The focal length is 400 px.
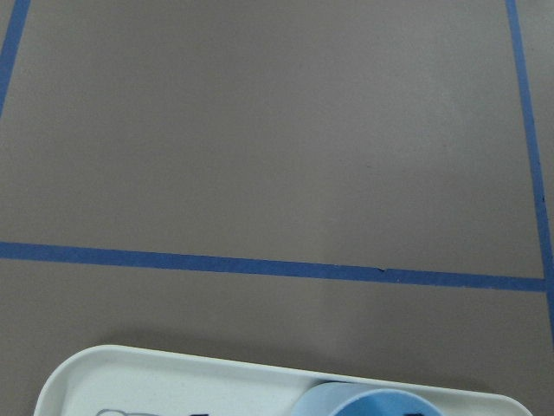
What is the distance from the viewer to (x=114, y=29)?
0.961ft

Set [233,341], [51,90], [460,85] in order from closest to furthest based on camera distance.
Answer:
1. [233,341]
2. [51,90]
3. [460,85]

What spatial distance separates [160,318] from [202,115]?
141 mm

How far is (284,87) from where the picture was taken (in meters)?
0.304

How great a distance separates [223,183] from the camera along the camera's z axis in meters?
0.277

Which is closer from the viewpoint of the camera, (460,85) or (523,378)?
(523,378)

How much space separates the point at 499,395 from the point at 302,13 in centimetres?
31.3

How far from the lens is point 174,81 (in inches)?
11.43

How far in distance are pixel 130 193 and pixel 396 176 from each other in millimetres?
189

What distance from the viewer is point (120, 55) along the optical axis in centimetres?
28.9

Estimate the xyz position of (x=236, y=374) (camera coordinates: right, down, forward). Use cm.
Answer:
(-2.5, 9.9, 24.3)

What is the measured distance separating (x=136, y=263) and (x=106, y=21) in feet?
0.591

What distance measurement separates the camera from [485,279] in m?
0.292

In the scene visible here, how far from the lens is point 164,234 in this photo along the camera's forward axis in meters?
0.261

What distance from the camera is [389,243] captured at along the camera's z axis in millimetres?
286

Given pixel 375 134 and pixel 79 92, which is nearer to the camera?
pixel 79 92

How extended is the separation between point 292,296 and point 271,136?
0.376 feet

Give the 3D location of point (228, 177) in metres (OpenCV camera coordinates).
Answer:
(-0.034, -0.023, 0.279)

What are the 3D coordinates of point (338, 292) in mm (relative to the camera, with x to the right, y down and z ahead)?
(41, 55, 271)

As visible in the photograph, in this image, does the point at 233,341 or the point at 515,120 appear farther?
the point at 515,120

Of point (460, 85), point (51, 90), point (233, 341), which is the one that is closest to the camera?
point (233, 341)

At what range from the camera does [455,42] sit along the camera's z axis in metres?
0.344
